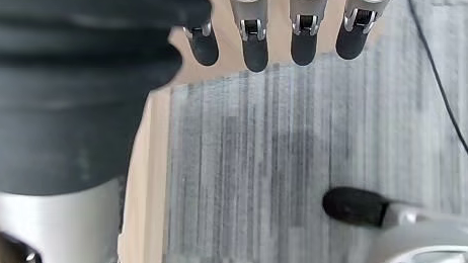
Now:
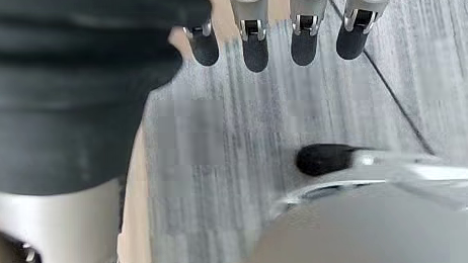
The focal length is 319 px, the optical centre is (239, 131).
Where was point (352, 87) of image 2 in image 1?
[391, 131]
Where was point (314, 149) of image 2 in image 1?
[343, 192]
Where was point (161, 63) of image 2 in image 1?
on the gripper
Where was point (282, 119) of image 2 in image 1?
[313, 154]
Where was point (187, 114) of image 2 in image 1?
[214, 134]
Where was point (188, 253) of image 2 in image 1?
out of view
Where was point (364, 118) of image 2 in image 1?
[400, 165]
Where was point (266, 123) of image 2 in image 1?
[296, 156]
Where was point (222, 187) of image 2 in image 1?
[242, 215]
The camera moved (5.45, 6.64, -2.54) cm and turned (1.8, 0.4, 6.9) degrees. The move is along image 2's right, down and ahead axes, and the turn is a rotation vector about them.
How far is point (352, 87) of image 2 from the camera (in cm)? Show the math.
Same point in image 1: (391, 131)
Lens distortion: small
Without the rotation = (391, 131) rotated by (-1.8, -0.4, -6.9) degrees = (388, 123)
Disparity in x = 388 - 352 = 36 px
Pixels from centre = 388 - 239 = 149 px
Depth = (focal length · move right - pixels from centre · move ahead) / disparity = (319 · 5.45 - 149 · (-2.54)) / 36 = (1738.55 - (-378.46)) / 36 = 2117.01 / 36 = 58.8 cm
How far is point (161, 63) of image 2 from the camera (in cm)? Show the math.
Same point in image 1: it moves with the camera, so can't triangulate
Estimated depth ≈ 6.5 cm
